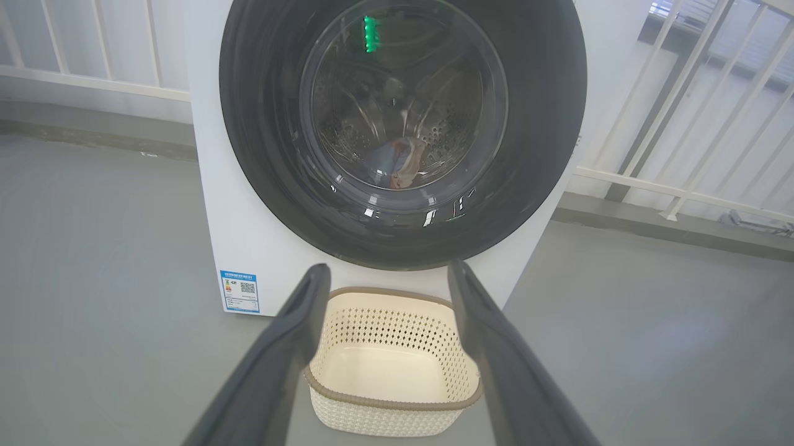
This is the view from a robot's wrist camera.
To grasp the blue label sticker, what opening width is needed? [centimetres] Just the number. 6.9
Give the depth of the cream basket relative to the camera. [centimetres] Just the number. 57.9
